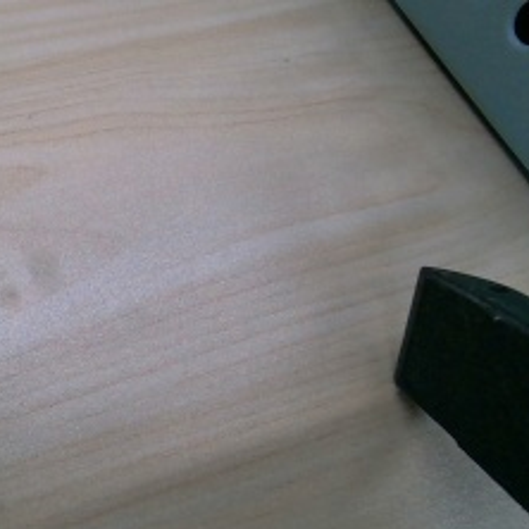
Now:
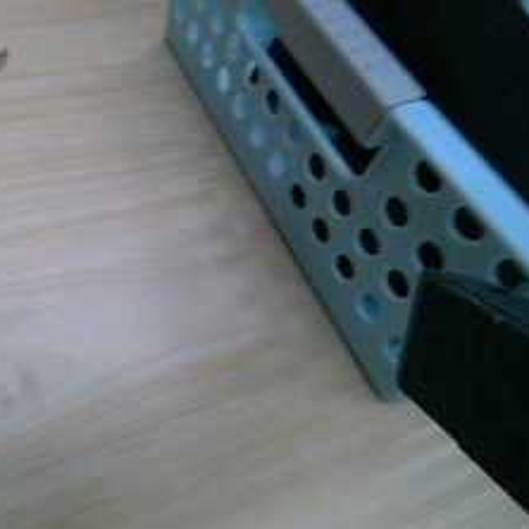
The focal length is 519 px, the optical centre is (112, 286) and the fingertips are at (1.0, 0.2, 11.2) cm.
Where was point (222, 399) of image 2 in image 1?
[356, 300]
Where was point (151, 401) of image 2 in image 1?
[238, 300]
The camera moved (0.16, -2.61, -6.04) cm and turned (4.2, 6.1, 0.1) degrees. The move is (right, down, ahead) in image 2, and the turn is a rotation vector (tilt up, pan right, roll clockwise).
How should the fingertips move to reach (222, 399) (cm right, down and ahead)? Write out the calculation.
Match in image 1: (356, 300)
Lens distortion: small
Corrected for the turn = (356, 300) rotated by (-4.2, -6.1, -0.1) degrees = (292, 336)
Disparity in x = 292 - 222 = 70 px
Pixels from centre = 292 - 112 = 180 px
Depth = (focal length * move right - pixels from centre * move ahead) / disparity = (519 * 0.16 - 180 * (-6.04)) / 70 = (83.04 - (-1087.2)) / 70 = 1170.24 / 70 = 16.7 cm
Right of the camera = (x - centre x) * depth / focal length = (222 - 112) * 16.7 / 519 = 3.5 cm
Down from the camera = (y - centre y) * depth / focal length = (399 - 286) * 16.7 / 519 = 3.6 cm
Offset = (right, down, depth) - fingertips = (3.5, 3.6, 16.7) - (1.0, 0.2, 11.2) = (2.5, 3.4, 5.5) cm
Between the fingers? no
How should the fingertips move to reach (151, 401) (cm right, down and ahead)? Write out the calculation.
Match in image 1: (238, 300)
Lens distortion: small
Corrected for the turn = (238, 300) rotated by (-4.2, -6.1, -0.1) degrees = (181, 337)
Disparity in y = 337 - 401 = -64 px
Pixels from centre = 337 - 286 = 51 px
Depth = (focal length * move down - pixels from centre * move ahead) / disparity = (519 * (-2.61) - 51 * (-6.04)) / (-64) = (-1354.59 - (-308.04)) / (-64) = -1046.55 / (-64) = 16.4 cm
Right of the camera = (x - centre x) * depth / focal length = (151 - 112) * 16.4 / 519 = 1.2 cm
Down from the camera = (y - centre y) * depth / focal length = (401 - 286) * 16.4 / 519 = 3.6 cm
Offset = (right, down, depth) - fingertips = (1.2, 3.6, 16.4) - (1.0, 0.2, 11.2) = (0.2, 3.4, 5.2) cm
Between the fingers? no
